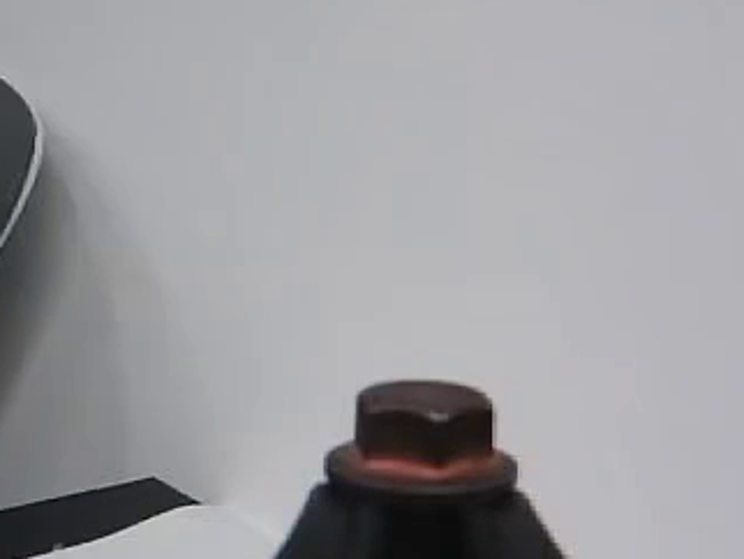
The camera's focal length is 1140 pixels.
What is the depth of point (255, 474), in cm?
80.7
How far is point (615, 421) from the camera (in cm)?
66.6
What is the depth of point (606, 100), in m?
0.66
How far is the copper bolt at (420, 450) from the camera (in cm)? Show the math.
Physical size ~ 1.2 cm
Endpoints: (420, 382), (420, 495)
Size in the image = 495 - 382 = 113 px
Depth = focal length * physical size / size in the image = 1140 * 1.2 / 113 = 12.1 cm
